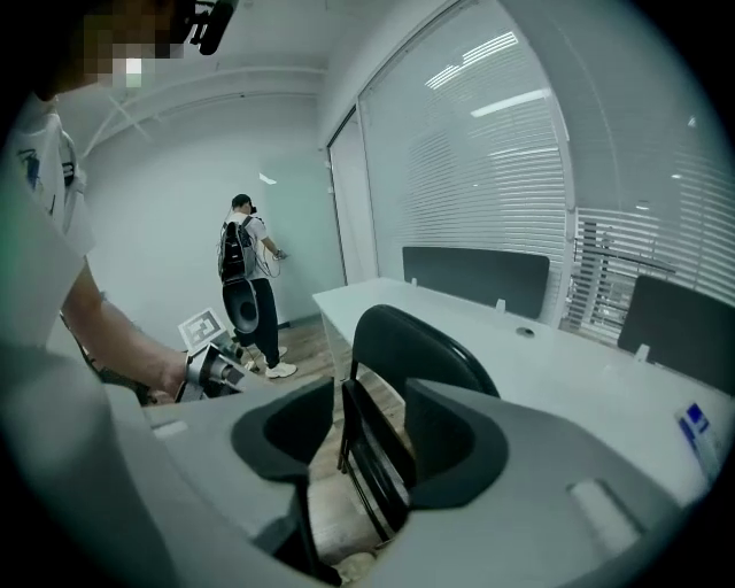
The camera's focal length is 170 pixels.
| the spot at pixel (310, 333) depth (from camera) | 84.6 inches. |
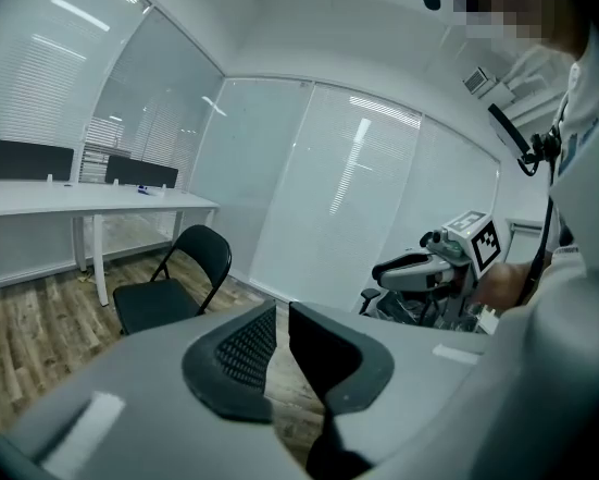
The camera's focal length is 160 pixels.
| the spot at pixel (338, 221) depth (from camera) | 60.6 inches. |
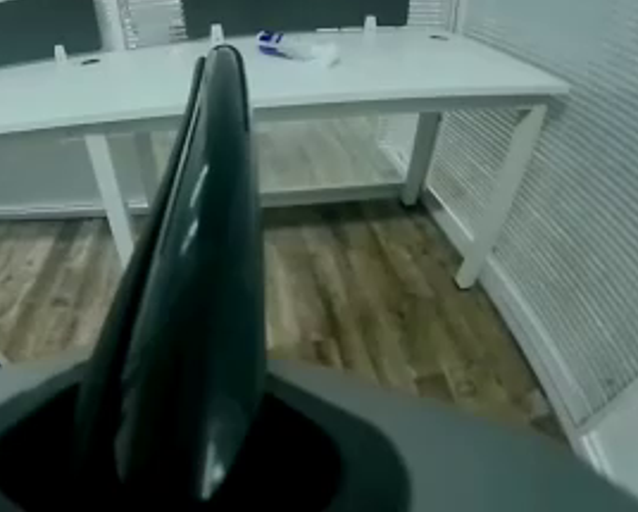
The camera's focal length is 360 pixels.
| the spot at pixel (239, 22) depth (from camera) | 39.2 inches. |
